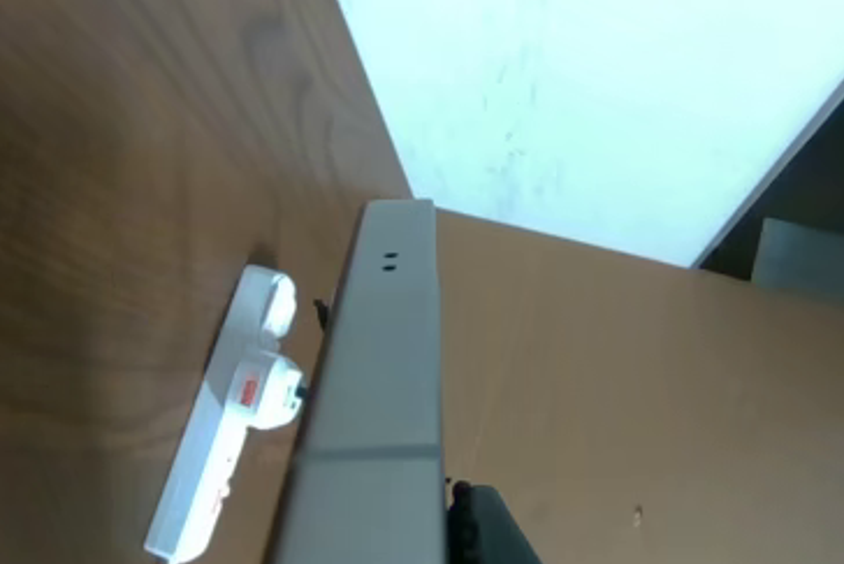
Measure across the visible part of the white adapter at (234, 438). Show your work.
Physical size ≈ 20.0 cm
Opposite edges: (192, 557), (290, 281)
Apparent size = √((290 - 192)² + (557 - 281)²) = 293 px
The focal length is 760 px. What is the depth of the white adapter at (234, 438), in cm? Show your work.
Distance from the camera = focal length · physical size / apparent size = 760 · 20.0 / 293 = 51.9 cm
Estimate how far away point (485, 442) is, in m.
0.892
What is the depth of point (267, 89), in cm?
50.0
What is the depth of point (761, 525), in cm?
81.5
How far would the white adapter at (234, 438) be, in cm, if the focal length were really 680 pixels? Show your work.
Distance from the camera = focal length · physical size / apparent size = 680 · 20.0 / 293 = 46.4 cm
